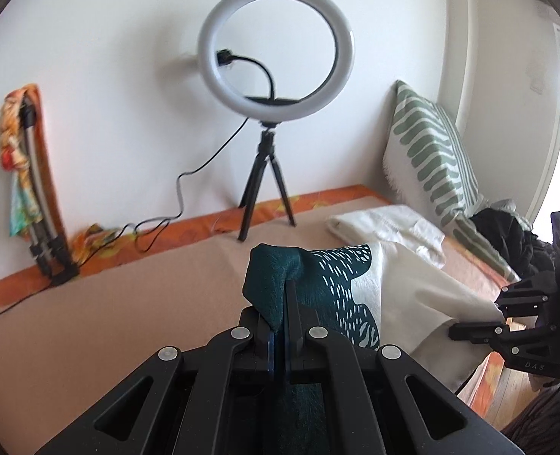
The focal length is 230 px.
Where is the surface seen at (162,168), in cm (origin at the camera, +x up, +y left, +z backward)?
(10.3, 20.6, -36.1)

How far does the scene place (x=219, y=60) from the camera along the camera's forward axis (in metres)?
0.279

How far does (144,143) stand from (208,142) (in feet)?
0.389

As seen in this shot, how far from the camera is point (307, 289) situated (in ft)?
0.393

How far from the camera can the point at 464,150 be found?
775 mm

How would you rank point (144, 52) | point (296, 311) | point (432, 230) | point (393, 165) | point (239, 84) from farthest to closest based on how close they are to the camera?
point (393, 165) → point (432, 230) → point (239, 84) → point (144, 52) → point (296, 311)

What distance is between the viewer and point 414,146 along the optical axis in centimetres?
59.9

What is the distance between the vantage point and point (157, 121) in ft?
1.024

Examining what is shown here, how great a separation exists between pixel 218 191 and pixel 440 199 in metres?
0.617

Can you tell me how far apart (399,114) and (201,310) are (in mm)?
735

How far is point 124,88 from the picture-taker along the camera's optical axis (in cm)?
24.7

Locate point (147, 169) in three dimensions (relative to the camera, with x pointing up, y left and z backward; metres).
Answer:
(0.098, 0.227, -0.345)

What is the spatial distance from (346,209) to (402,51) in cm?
57.7

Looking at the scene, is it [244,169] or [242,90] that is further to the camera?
[244,169]

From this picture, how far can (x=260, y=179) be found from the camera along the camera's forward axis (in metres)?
0.388

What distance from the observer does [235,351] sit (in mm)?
69

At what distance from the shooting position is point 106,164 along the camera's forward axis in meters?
0.292

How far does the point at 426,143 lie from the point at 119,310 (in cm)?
81.9

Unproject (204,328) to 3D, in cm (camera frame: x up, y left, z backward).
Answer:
(-12.0, 8.9, -24.9)

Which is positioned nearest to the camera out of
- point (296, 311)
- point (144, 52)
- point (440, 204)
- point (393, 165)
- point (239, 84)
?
point (296, 311)

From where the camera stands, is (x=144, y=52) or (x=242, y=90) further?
(x=242, y=90)

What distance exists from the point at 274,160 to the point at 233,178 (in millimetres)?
114

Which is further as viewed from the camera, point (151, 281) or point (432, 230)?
point (432, 230)
